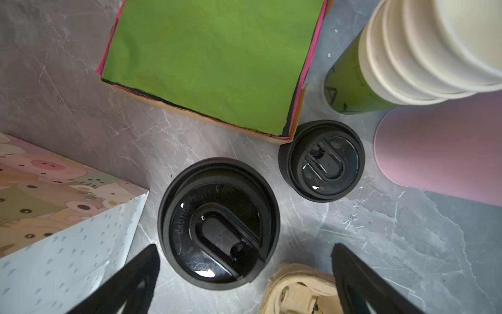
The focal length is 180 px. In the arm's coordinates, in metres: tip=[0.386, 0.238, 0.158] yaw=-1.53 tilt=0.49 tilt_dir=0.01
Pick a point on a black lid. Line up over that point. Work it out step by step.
Black lid: pixel (321, 160)
Where the gripper would land: (246, 234)
Error right in the picture: about 0.082 m
Error up in the picture: about 0.047 m
Picture right, in the arm's axes = (cos(yaw), sin(yaw)) = (cos(-1.53), sin(-1.53)) = (0.041, -0.999)
Picture up, in the arm's axes = (-sin(yaw), cos(yaw)) = (0.999, 0.041)
Move = error right * picture right + error up * picture up = 0.082 * (0.041, -0.999) + 0.047 * (0.999, 0.041) = (0.050, -0.080) m
Target = tip + move = (0.386, 0.238) + (0.050, -0.080) = (0.436, 0.158) m
Distance to move = sqrt(0.050^2 + (-0.080)^2) = 0.094 m
Lined up already (within 0.02 m)? 0.094 >= 0.02, so no
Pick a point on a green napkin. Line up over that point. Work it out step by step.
Green napkin: pixel (215, 56)
Where the gripper would land: (246, 234)
Error right in the picture: about -0.035 m
Error up in the picture: about 0.154 m
Picture right, in the arm's axes = (cos(yaw), sin(yaw)) = (cos(-1.53), sin(-1.53)) = (0.041, -0.999)
Picture up, in the arm's axes = (-sin(yaw), cos(yaw)) = (0.999, 0.041)
Move = error right * picture right + error up * picture up = -0.035 * (0.041, -0.999) + 0.154 * (0.999, 0.041) = (0.152, 0.041) m
Target = tip + move = (0.386, 0.238) + (0.152, 0.041) = (0.538, 0.279) m
Distance to move = sqrt(0.152^2 + 0.041^2) = 0.157 m
Lined up already (within 0.02 m)? 0.157 >= 0.02, so no
